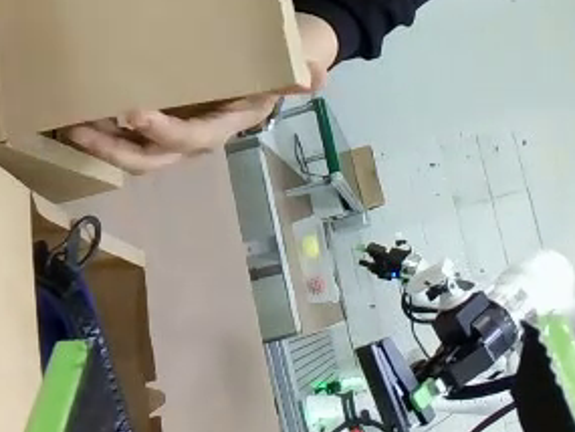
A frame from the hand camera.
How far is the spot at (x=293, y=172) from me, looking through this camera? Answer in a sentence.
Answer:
The depth is 2.29 m.
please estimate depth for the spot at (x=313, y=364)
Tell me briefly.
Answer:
2.27 m from the camera.
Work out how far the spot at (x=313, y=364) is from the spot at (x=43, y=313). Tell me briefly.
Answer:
Somewhere around 1.88 m.
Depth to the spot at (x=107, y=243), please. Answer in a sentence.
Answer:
The spot at (x=107, y=243) sits about 0.55 m away.
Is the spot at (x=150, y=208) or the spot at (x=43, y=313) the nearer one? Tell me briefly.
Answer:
The spot at (x=43, y=313).
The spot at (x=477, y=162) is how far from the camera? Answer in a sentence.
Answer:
The spot at (x=477, y=162) sits about 3.29 m away.
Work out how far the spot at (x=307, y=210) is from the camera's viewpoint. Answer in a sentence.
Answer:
It's roughly 2.33 m from the lens.
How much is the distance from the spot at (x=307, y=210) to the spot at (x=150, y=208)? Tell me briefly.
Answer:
About 1.49 m.
